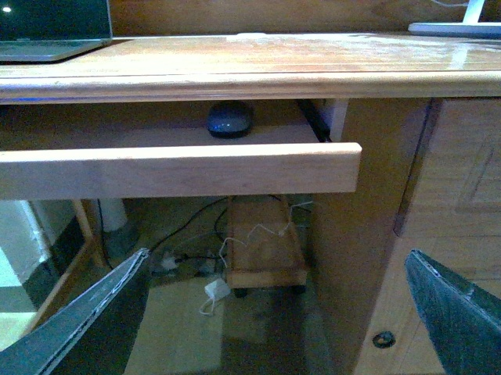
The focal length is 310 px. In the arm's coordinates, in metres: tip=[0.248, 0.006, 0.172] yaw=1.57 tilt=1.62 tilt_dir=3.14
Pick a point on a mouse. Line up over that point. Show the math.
Mouse: at (228, 119)
Where the gripper would land: (275, 260)
Offset right in the picture ≈ -0.032 m
Offset up in the picture ≈ 0.250 m
Picture right, in the arm's axes = (cos(yaw), sin(yaw)) = (cos(1.57), sin(1.57)) = (0.001, 1.000)
Picture up, in the arm's axes = (-sin(yaw), cos(yaw)) = (-1.000, 0.001)
Move = offset right * picture right + offset up * picture up = -0.032 * (0.001, 1.000) + 0.250 * (-1.000, 0.001) = (-0.250, -0.032) m
Target = tip + move = (0.248, 0.006) + (-0.250, -0.032) = (-0.002, -0.026) m
Distance to move = sqrt((-0.250)^2 + (-0.032)^2) = 0.252 m
Lined up before moving (within 0.02 m)? 0.252 >= 0.02, so no
